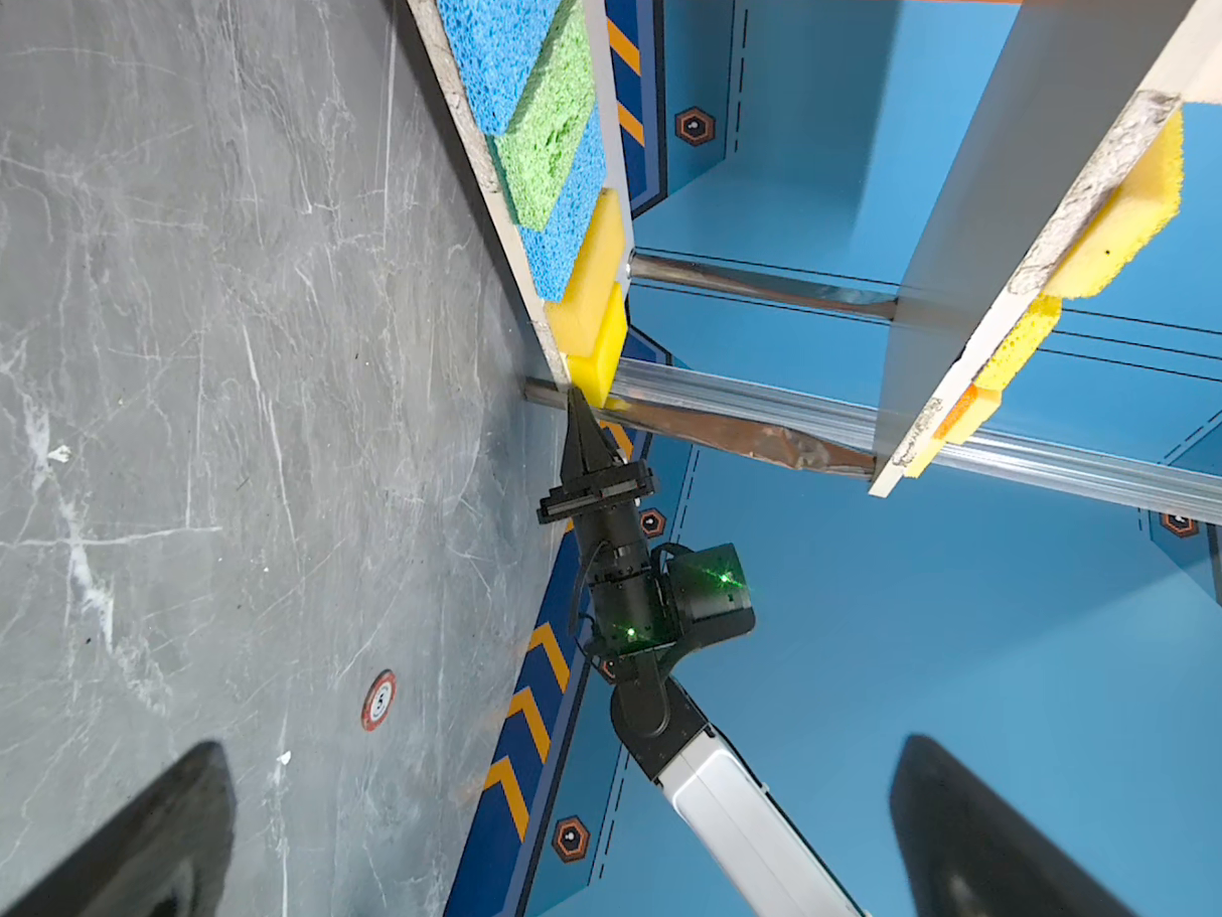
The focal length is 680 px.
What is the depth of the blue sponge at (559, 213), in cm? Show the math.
Physical size ≈ 12.3 cm
Edges: (535, 281), (595, 113)
Size in pixels = sqrt((595 - 535)^2 + (281 - 113)^2) = 178 px
Distance = focal length * physical size / size in pixels = 680 * 12.3 / 178 = 47.0 cm
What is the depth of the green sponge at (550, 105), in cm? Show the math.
Physical size ≈ 11.6 cm
Edges: (509, 202), (585, 26)
Size in pixels = sqrt((585 - 509)^2 + (202 - 26)^2) = 192 px
Distance = focal length * physical size / size in pixels = 680 * 11.6 / 192 = 41.1 cm
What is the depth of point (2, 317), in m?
0.215
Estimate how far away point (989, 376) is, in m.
0.393
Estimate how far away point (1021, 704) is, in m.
0.820
